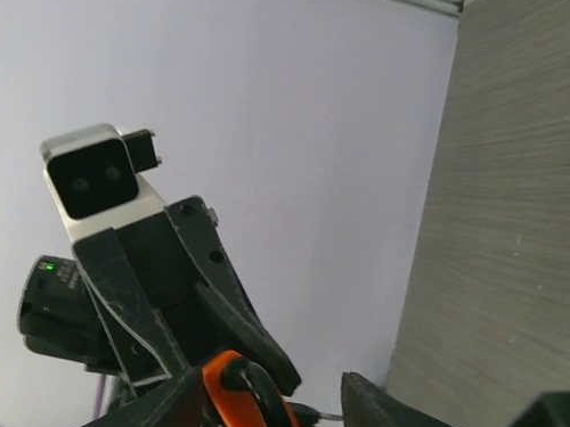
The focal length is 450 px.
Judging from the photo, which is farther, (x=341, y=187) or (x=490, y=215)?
(x=341, y=187)

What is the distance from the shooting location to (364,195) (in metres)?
0.782

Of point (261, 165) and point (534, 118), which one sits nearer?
point (534, 118)

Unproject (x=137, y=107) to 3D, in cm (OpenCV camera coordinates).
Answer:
(-22.8, -16.3, 69.1)

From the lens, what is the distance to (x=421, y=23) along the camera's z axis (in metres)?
0.747

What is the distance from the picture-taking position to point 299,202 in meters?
0.763

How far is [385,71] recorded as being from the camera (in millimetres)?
758

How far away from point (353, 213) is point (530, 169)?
316 millimetres

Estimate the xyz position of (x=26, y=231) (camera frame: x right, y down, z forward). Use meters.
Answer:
(-0.394, 0.028, 0.672)

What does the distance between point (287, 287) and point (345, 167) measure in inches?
9.00

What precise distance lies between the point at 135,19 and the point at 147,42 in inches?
1.39

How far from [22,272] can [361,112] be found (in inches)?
24.50

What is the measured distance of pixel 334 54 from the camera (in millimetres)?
739

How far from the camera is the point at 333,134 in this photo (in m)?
0.764

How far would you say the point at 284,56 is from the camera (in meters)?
0.727

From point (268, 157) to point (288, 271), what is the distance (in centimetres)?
19.6

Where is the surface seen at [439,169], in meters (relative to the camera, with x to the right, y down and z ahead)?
(0.243, -0.070, 0.706)

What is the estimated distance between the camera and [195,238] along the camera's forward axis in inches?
8.40

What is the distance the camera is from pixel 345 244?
2.591ft

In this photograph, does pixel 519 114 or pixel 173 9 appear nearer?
pixel 519 114

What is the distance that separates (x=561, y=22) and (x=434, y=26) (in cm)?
27.0
